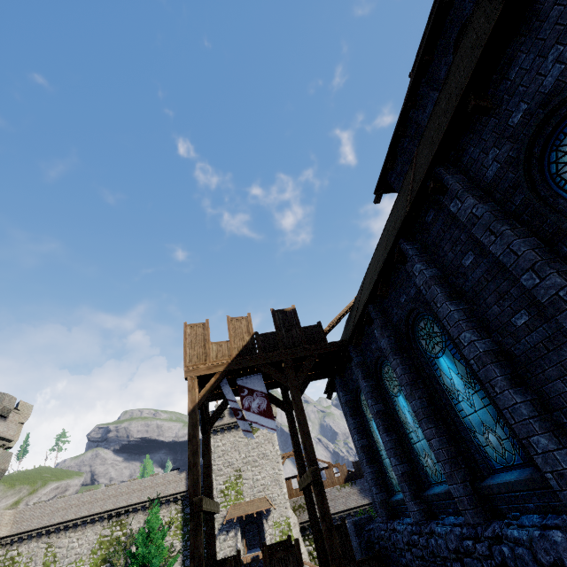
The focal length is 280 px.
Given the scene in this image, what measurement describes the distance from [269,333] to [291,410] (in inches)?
155

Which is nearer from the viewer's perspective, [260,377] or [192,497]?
[192,497]

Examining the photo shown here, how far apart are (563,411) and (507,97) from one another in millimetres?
5236

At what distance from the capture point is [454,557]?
22.1 ft

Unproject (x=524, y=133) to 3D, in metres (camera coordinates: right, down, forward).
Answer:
(3.89, -2.43, 4.58)

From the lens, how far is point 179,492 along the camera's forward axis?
3781 centimetres

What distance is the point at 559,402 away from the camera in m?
4.60

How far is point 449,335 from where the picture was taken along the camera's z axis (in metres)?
6.64

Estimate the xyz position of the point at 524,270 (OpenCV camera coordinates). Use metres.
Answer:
(3.77, -0.20, 4.43)

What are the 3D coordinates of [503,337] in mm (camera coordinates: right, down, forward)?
(4207, 1041, 5418)

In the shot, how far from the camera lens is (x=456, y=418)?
274 inches

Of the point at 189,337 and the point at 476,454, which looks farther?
the point at 189,337

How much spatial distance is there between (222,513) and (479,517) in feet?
126

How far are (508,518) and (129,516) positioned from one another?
46245 millimetres

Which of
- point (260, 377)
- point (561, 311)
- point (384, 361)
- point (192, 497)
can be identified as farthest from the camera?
point (260, 377)

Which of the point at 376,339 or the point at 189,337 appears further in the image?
the point at 189,337

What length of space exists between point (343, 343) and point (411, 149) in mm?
8552

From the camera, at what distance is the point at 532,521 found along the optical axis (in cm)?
514

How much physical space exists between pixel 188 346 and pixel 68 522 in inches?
1678

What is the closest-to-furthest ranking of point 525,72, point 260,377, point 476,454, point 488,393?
point 525,72, point 488,393, point 476,454, point 260,377

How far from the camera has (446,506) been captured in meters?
7.79

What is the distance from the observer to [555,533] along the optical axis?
14.8ft

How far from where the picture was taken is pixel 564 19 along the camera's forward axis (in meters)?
3.88
